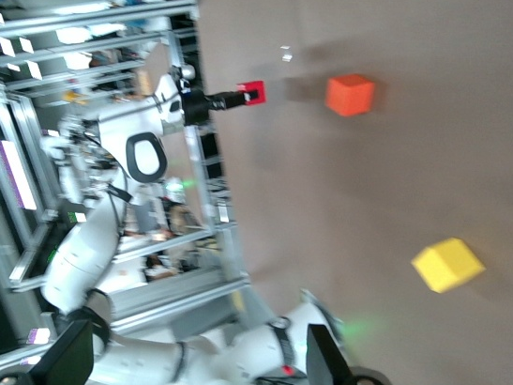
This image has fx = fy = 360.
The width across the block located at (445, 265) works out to 7 centimetres.
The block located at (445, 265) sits 48 centimetres from the camera.
